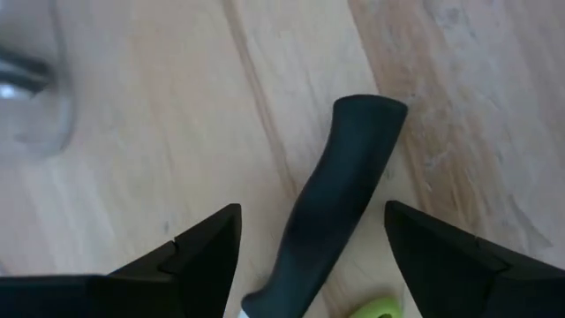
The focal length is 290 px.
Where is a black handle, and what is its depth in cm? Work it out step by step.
Position in the image: (369, 116)
Edge pixels: (298, 197), (356, 224)
Apparent size = sqrt((356 - 298)^2 + (224 - 197)^2) = 64 px
Physical size ≈ 2.0 cm
Distance from the camera = focal length * physical size / apparent size = 290 * 2.0 / 64 = 9.1 cm
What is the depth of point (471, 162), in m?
0.084
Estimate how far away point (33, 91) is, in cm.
12.8
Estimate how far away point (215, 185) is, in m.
0.110
